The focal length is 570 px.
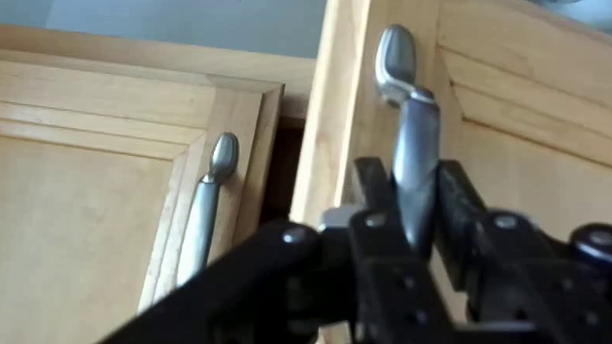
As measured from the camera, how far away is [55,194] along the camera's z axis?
13.26 inches

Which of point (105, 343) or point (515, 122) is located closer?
point (105, 343)

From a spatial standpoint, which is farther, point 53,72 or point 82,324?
point 53,72

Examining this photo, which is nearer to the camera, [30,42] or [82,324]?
[82,324]

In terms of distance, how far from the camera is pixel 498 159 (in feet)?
0.680

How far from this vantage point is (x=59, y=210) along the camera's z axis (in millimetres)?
334

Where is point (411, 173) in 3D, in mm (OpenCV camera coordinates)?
(29, 0, 158)

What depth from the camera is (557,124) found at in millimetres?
215

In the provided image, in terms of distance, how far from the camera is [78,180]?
0.338 meters

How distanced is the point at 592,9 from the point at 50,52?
0.627 metres

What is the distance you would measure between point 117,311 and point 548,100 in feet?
0.802

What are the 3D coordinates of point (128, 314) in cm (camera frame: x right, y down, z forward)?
(-9.7, 7.8, 31.7)

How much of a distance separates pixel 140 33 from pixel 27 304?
1.611 feet

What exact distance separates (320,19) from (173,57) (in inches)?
15.60

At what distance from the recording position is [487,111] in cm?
20.5

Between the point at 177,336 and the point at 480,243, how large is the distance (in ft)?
0.231

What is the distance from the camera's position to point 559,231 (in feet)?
0.697

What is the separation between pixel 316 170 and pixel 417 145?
3.6 centimetres

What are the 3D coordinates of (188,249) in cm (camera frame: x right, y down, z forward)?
(-5.9, 3.9, 28.9)

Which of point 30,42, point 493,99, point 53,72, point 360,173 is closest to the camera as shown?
point 360,173

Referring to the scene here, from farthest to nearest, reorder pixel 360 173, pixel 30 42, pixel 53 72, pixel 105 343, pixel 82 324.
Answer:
pixel 30 42
pixel 53 72
pixel 82 324
pixel 360 173
pixel 105 343

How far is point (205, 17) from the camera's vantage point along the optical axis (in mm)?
737

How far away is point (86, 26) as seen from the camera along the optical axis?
74.3 centimetres
